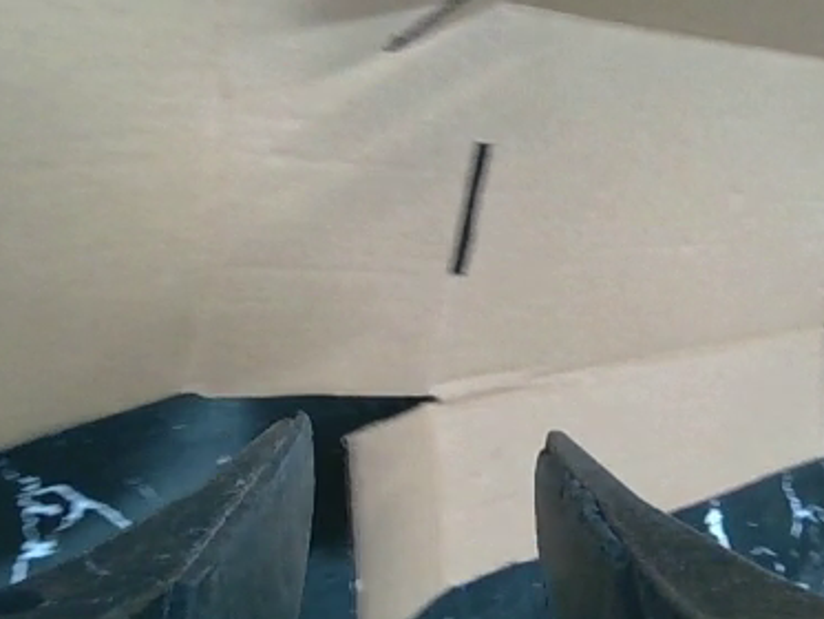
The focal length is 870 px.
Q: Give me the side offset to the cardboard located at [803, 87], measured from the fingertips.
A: right 10.9 cm
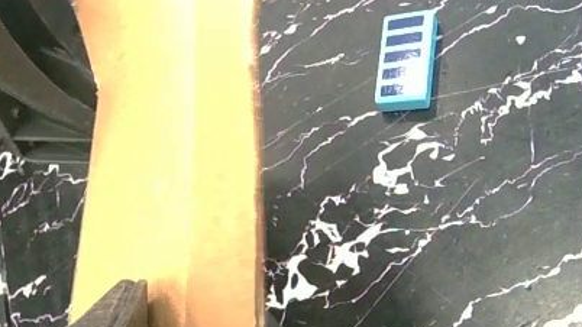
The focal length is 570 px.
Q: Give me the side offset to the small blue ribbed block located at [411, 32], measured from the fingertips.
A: right 13.1 cm
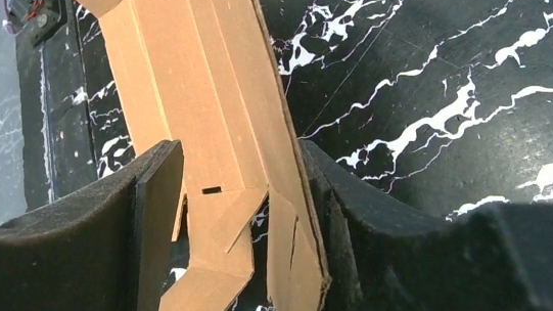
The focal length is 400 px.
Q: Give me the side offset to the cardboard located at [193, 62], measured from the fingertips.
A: left 3.2 cm
